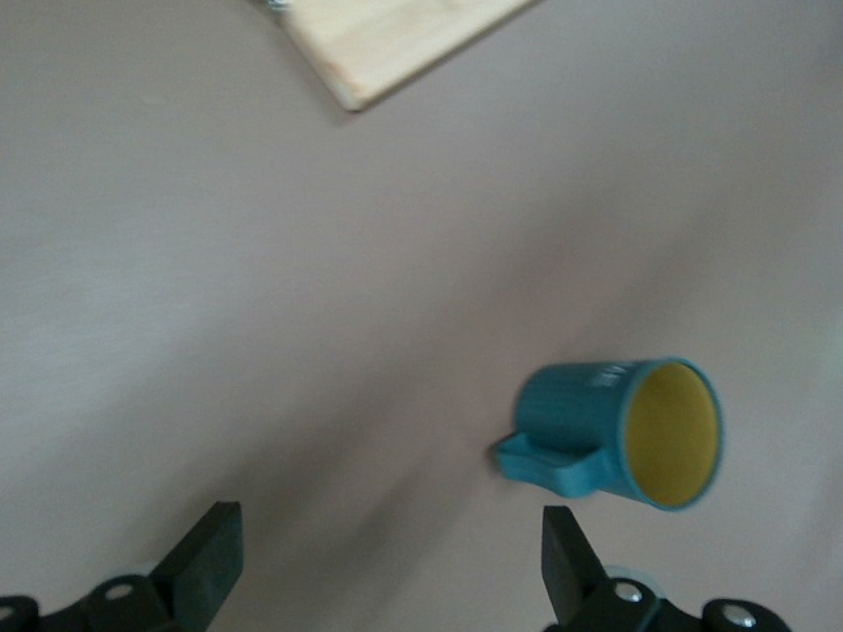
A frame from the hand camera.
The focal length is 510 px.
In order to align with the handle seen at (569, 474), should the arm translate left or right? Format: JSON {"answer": "right"}
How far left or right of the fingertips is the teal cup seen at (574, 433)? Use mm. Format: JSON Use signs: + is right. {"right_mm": 95}
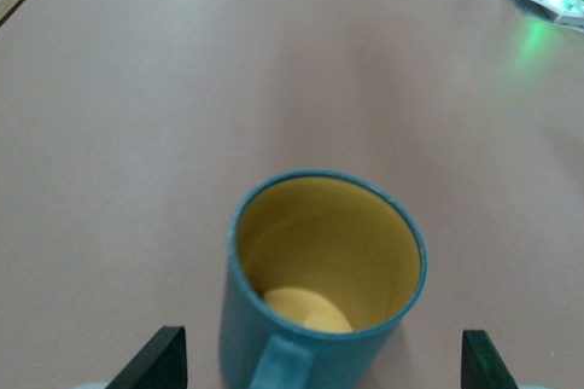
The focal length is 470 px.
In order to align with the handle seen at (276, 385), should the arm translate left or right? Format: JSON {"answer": "left"}
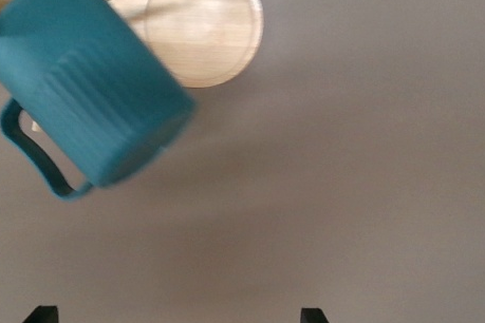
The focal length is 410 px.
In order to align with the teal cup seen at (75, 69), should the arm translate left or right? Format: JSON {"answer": "left"}
